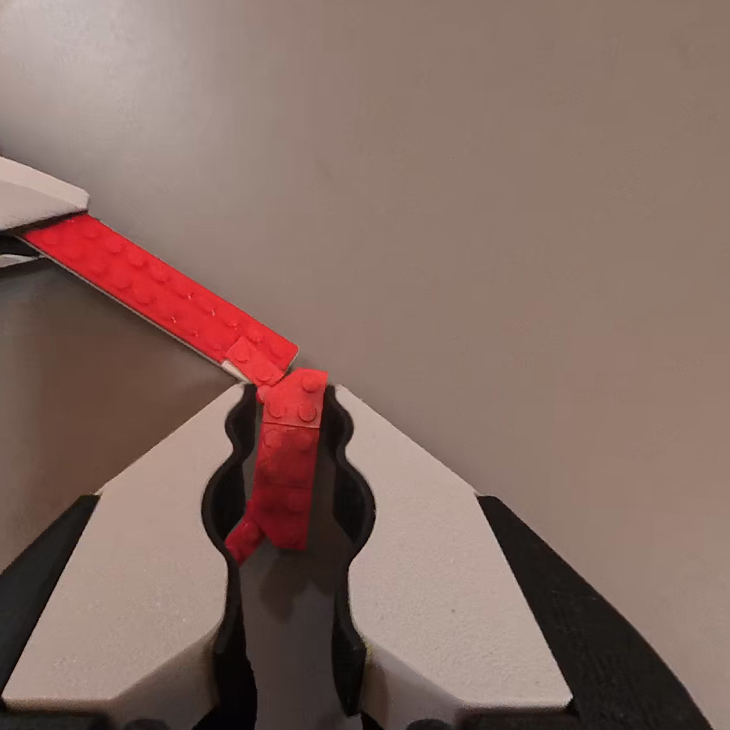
Could you tell me how far apart point (252, 170) and point (3, 445) really are?
a: 12 cm
b: 22 cm
a
Work out how far point (716, 692) is from the camera's viewpoint.
a: 13 cm
b: 22 cm
a
Pick the nearer of point (546, 563) and point (28, 485).
a: point (546, 563)
b: point (28, 485)
a
Q: distance between point (546, 563) and point (28, 485)?
a: 16 cm
b: 8 cm
a
More than 34 cm between the camera and point (266, 56)?
a: No
b: Yes
a
Give an estimate of the distance between point (59, 55) and point (266, 56).
a: 23 cm
b: 16 cm
c: 12 cm
d: 8 cm
d
How far away does point (252, 170) sit from the point where this was shot?
a: 29 cm
b: 18 cm
c: 11 cm
d: 7 cm
b
Estimate how far from the lens point (59, 55) is.
a: 14 cm
b: 20 cm
b
